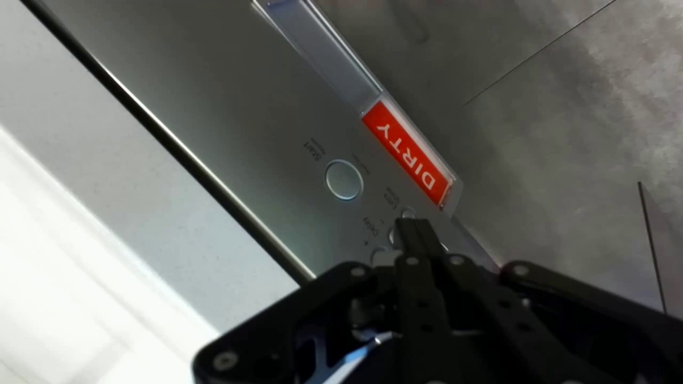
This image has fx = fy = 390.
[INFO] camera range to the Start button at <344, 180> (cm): 20
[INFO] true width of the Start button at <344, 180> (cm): 2
